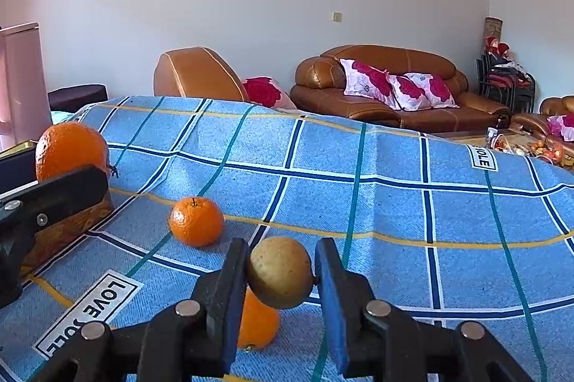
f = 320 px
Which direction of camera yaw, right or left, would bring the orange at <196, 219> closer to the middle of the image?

left

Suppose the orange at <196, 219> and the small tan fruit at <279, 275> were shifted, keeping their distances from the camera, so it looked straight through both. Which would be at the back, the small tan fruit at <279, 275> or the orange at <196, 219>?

the orange

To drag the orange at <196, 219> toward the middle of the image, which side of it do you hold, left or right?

right

